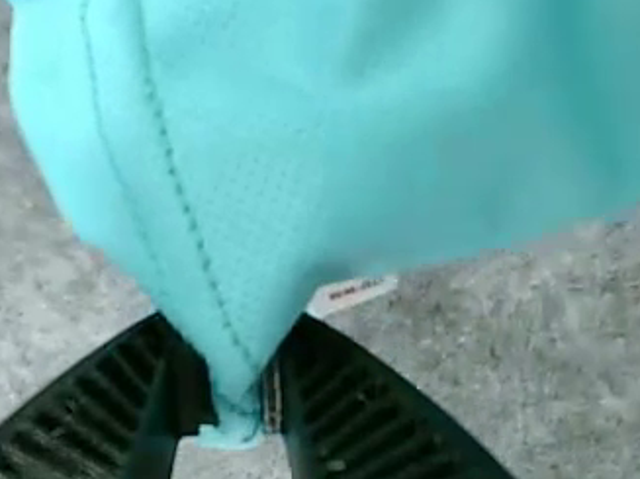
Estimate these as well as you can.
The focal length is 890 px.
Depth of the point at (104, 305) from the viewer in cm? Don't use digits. fifteen centimetres
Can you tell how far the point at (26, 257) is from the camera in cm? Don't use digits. fifteen centimetres
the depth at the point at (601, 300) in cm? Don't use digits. fifteen centimetres
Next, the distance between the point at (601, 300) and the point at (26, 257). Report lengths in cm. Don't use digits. ten centimetres
